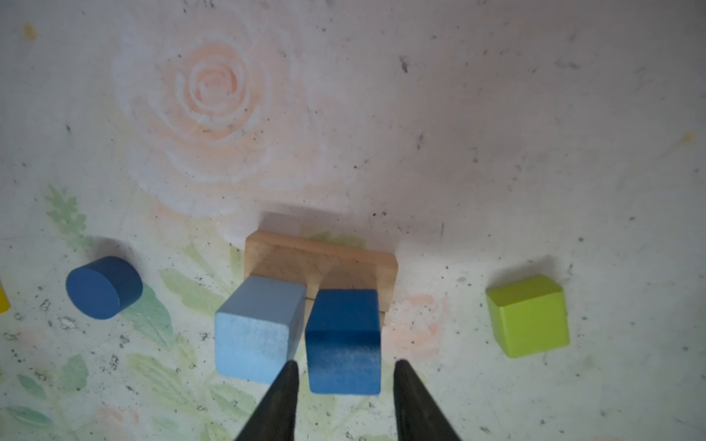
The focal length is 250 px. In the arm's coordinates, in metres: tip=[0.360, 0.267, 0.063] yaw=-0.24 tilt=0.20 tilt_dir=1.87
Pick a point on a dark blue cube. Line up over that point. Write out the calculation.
Dark blue cube: pixel (342, 334)
Spot straight below the gripper: (344, 366)
Error right in the picture: about -0.001 m
Error up in the picture: about 0.013 m
Picture right, in the arm's axes = (cos(yaw), sin(yaw)) = (cos(-0.24), sin(-0.24)) = (0.971, -0.238)
Picture up, in the arm's axes = (-sin(yaw), cos(yaw)) = (0.238, 0.971)
Move = error right * picture right + error up * picture up = -0.001 * (0.971, -0.238) + 0.013 * (0.238, 0.971) = (0.002, 0.013) m
Target = tip + move = (0.360, 0.267) + (0.002, 0.013) = (0.362, 0.280) m
Length of the move = sqrt(0.002^2 + 0.013^2) = 0.013 m
Lined up before the move (within 0.02 m)? 0.013 < 0.02, so yes
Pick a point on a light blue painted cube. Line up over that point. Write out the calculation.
Light blue painted cube: pixel (261, 316)
Spot straight below the gripper: (344, 366)
Error right in the picture: about -0.032 m
Error up in the picture: about 0.019 m
Picture right, in the arm's axes = (cos(yaw), sin(yaw)) = (cos(-0.24), sin(-0.24)) = (0.971, -0.238)
Picture up, in the arm's axes = (-sin(yaw), cos(yaw)) = (0.238, 0.971)
Move = error right * picture right + error up * picture up = -0.032 * (0.971, -0.238) + 0.019 * (0.238, 0.971) = (-0.027, 0.026) m
Target = tip + move = (0.360, 0.267) + (-0.027, 0.026) = (0.333, 0.293) m
Length of the move = sqrt((-0.027)^2 + 0.026^2) = 0.037 m
Lined up before the move (within 0.02 m)? 0.037 >= 0.02, so no
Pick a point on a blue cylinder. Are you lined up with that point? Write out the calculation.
Blue cylinder: pixel (104, 285)
Spot straight below the gripper: (344, 366)
Error right in the picture: about -0.130 m
Error up in the picture: about 0.013 m
Picture right, in the arm's axes = (cos(yaw), sin(yaw)) = (cos(-0.24), sin(-0.24)) = (0.971, -0.238)
Picture up, in the arm's axes = (-sin(yaw), cos(yaw)) = (0.238, 0.971)
Move = error right * picture right + error up * picture up = -0.130 * (0.971, -0.238) + 0.013 * (0.238, 0.971) = (-0.123, 0.044) m
Target = tip + move = (0.360, 0.267) + (-0.123, 0.044) = (0.237, 0.311) m
Length of the move = sqrt((-0.123)^2 + 0.044^2) = 0.131 m
Lined up (within 0.02 m)? 0.131 >= 0.02, so no
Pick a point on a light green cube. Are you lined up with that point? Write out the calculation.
Light green cube: pixel (526, 305)
Spot straight below the gripper: (344, 366)
Error right in the picture: about 0.085 m
Error up in the picture: about 0.011 m
Picture right, in the arm's axes = (cos(yaw), sin(yaw)) = (cos(-0.24), sin(-0.24)) = (0.971, -0.238)
Picture up, in the arm's axes = (-sin(yaw), cos(yaw)) = (0.238, 0.971)
Move = error right * picture right + error up * picture up = 0.085 * (0.971, -0.238) + 0.011 * (0.238, 0.971) = (0.085, -0.010) m
Target = tip + move = (0.360, 0.267) + (0.085, -0.010) = (0.445, 0.257) m
Length of the move = sqrt(0.085^2 + (-0.010)^2) = 0.086 m
Lined up (within 0.02 m)? 0.086 >= 0.02, so no
